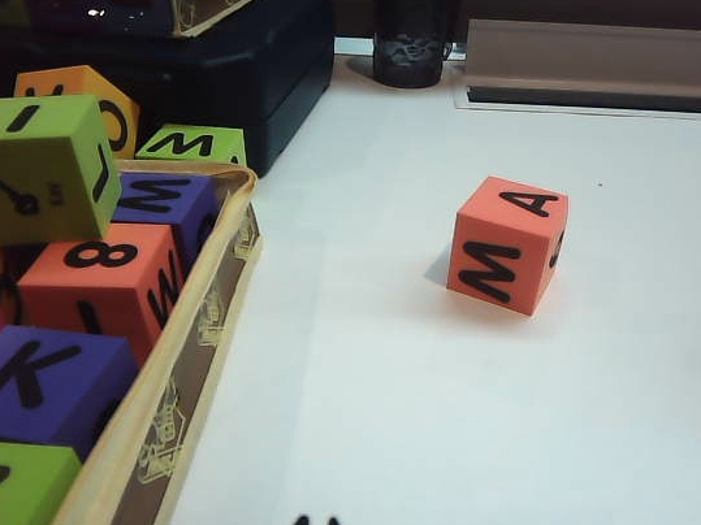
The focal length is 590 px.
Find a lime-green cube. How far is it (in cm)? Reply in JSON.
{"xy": [37, 166], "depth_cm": 25.1}
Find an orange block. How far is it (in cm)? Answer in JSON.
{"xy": [509, 244], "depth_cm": 30.5}
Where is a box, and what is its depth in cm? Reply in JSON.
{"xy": [182, 382], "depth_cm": 24.1}
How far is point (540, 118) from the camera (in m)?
0.549
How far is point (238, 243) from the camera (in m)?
0.330
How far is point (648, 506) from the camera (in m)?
0.232
